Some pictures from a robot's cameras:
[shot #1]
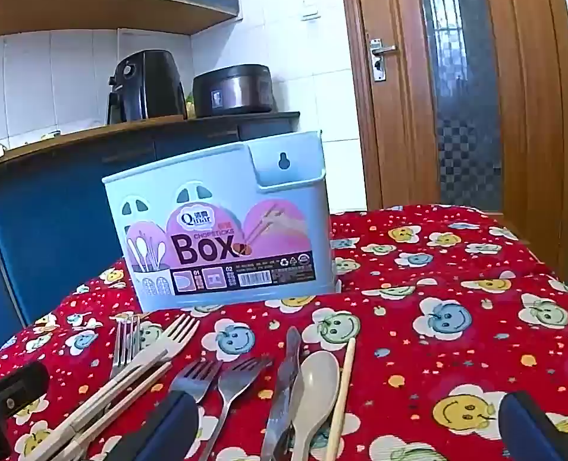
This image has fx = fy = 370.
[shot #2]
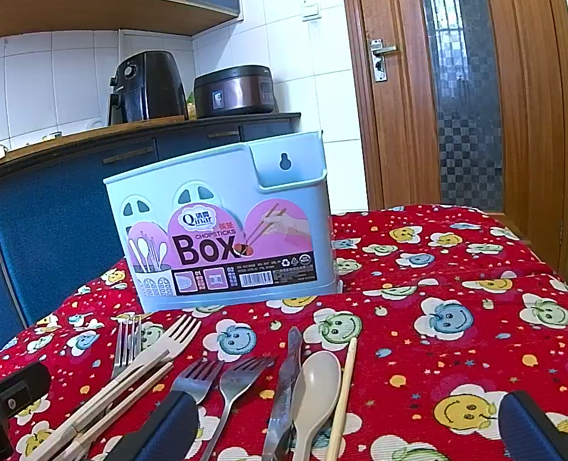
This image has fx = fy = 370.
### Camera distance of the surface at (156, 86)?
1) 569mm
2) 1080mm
2) 1080mm

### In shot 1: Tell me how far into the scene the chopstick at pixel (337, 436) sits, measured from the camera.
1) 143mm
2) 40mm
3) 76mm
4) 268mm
1) 143mm

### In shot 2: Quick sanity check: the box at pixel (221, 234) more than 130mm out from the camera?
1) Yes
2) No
1) Yes

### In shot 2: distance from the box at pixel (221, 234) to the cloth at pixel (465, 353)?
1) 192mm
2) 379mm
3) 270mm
1) 192mm

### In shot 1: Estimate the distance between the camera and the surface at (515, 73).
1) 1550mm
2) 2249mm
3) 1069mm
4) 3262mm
3) 1069mm

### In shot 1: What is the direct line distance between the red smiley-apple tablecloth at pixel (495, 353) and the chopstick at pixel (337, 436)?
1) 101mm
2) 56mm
1) 101mm

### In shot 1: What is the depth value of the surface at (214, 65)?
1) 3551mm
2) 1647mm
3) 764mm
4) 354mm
2) 1647mm

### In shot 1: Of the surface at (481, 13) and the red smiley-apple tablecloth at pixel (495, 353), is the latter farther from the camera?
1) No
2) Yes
1) No

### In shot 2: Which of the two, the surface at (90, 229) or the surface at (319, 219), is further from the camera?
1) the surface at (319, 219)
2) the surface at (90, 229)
2) the surface at (90, 229)

